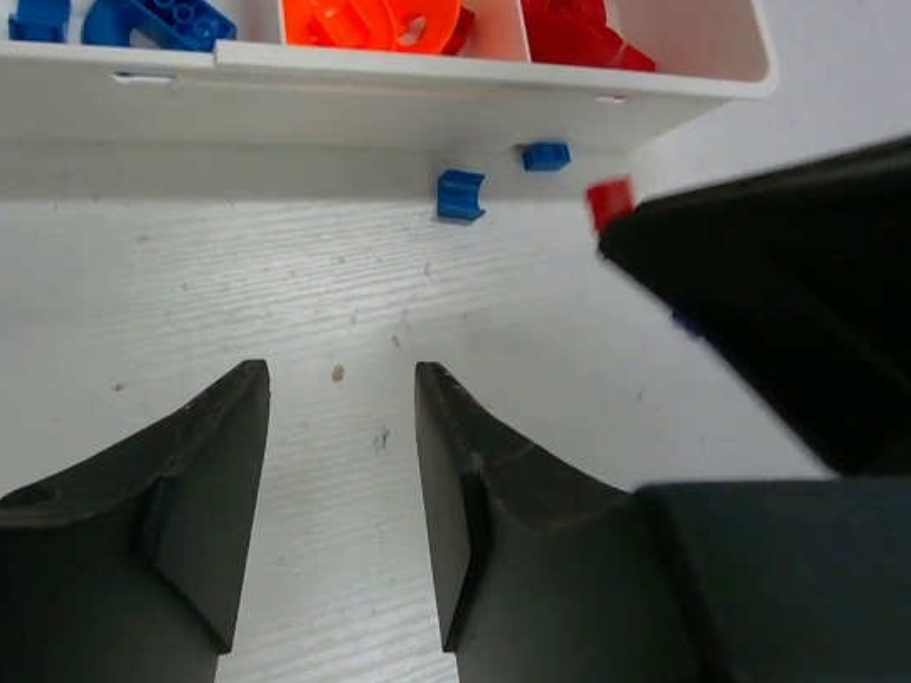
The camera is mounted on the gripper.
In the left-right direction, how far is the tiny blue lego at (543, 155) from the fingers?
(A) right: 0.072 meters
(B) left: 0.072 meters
A
